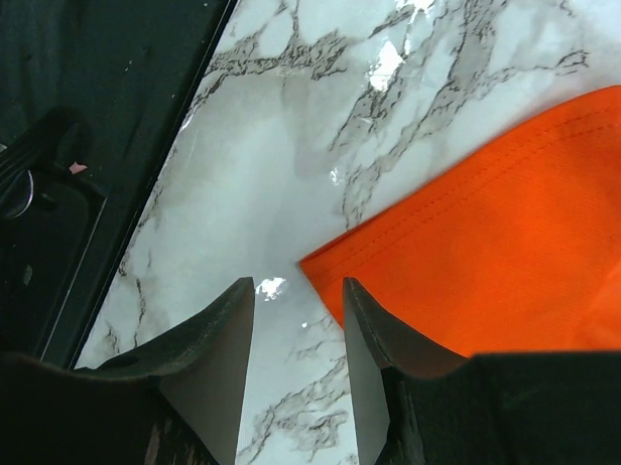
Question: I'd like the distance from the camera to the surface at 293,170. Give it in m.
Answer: 0.159

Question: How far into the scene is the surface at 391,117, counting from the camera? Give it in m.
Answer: 0.156

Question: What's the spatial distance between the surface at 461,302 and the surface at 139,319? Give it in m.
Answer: 0.146

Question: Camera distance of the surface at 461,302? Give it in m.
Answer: 0.183

